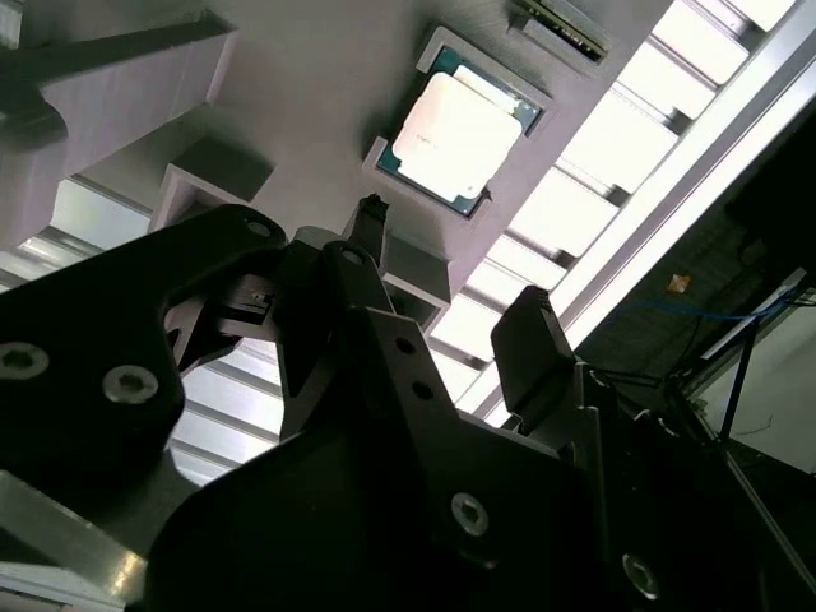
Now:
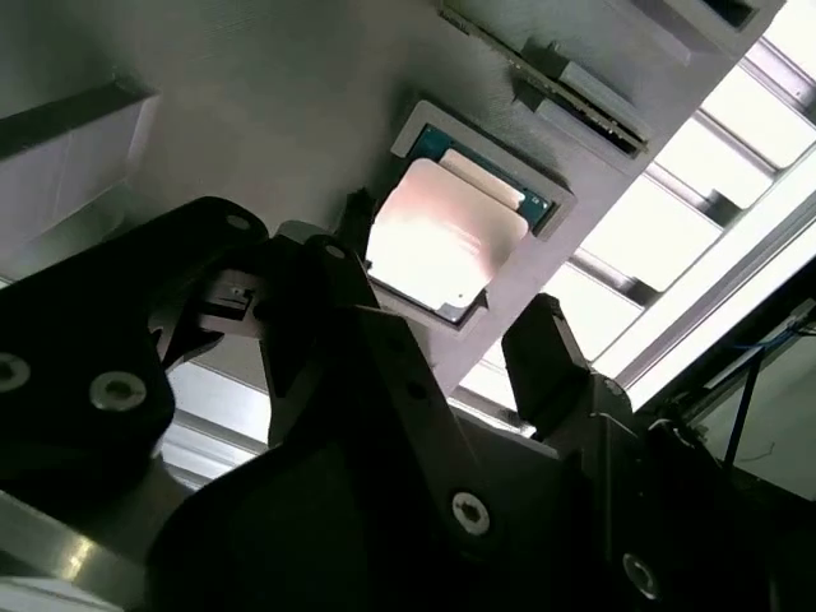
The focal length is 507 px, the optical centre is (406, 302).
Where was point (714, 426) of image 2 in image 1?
[712, 400]
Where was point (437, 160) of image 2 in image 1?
[452, 73]
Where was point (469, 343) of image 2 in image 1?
[477, 237]
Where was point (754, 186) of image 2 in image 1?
[700, 99]
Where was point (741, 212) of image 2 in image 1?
[692, 122]
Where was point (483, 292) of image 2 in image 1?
[487, 188]
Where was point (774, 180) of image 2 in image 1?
[716, 94]
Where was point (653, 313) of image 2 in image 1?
[627, 212]
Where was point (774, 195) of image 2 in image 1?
[717, 107]
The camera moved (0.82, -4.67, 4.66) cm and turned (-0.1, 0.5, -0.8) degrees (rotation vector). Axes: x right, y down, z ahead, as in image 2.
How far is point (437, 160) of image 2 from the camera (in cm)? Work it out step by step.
In image 1: (452, 73)
Lens distortion: small
With the camera's turn undone = (452, 73) rotated by (0.1, -0.5, 0.8) degrees = (451, 73)
Disparity in y = 73 - 160 = -87 px
Pixels from centre = 73 - 302 = -229 px
Depth = (focal length * move down - pixels from centre * move ahead) / disparity = (507 * (-4.67) - (-229) * 4.66) / (-87) = (-2367.69 - (-1067.14)) / (-87) = -1300.55 / (-87) = 14.9 cm
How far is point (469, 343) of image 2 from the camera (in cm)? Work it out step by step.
In image 1: (477, 237)
Lens distortion: small
With the camera's turn undone = (477, 237) rotated by (0.1, -0.5, 0.8) degrees = (473, 237)
Disparity in y = 237 - 343 = -106 px
Pixels from centre = 237 - 302 = -65 px
Depth = (focal length * move down - pixels from centre * move ahead) / disparity = (507 * (-4.67) - (-65) * 4.66) / (-106) = (-2367.69 - (-302.9)) / (-106) = -2064.79 / (-106) = 19.5 cm
